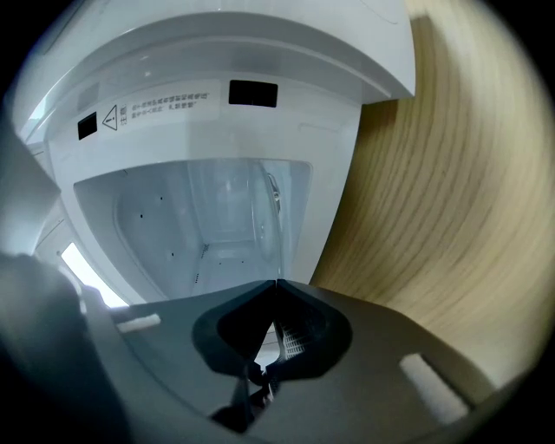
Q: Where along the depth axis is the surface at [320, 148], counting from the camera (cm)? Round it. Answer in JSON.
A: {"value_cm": 6}
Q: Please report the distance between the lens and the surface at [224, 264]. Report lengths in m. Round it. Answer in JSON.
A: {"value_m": 0.35}
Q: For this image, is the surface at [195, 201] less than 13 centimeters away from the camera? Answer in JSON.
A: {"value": false}
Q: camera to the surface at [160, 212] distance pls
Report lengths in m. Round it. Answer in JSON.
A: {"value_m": 0.21}
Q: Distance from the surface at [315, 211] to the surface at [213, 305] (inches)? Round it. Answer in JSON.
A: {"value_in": 3}
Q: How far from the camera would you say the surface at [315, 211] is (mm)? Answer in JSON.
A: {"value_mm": 83}
